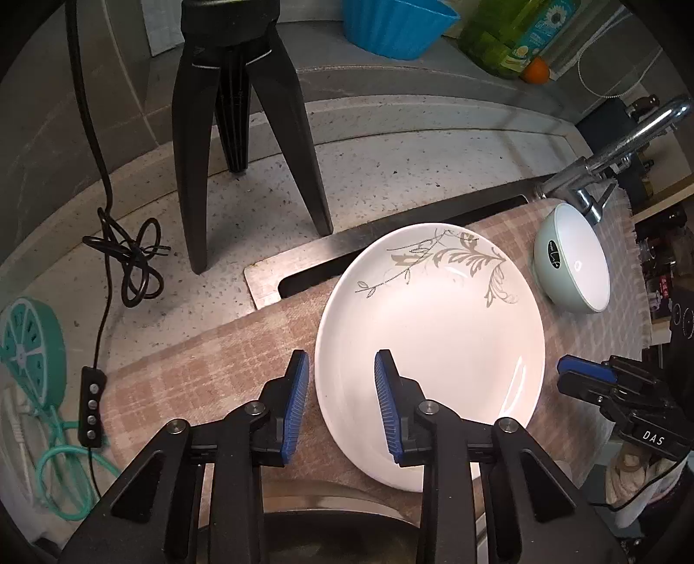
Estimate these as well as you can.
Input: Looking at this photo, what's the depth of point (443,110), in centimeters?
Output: About 24.4 centimeters
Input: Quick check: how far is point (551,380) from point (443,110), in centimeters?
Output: About 31.9 centimeters
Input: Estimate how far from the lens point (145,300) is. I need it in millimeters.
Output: About 174 millimeters
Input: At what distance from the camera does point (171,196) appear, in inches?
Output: About 7.7 inches
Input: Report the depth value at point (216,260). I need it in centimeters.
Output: About 19.4 centimeters
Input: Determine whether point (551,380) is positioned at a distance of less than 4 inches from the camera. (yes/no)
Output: No
